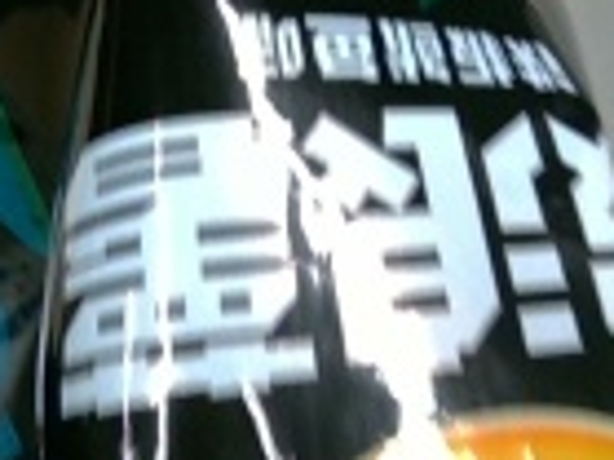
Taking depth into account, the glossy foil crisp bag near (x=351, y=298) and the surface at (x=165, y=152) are 2 centimetres apart.
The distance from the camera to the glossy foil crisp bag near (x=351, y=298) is 8 centimetres.
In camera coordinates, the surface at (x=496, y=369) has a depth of 8 centimetres.
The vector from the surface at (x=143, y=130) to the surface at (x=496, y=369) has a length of 3 centimetres.
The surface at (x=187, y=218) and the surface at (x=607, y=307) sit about 4 centimetres from each other.
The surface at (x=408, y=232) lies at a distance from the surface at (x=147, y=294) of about 2 centimetres.
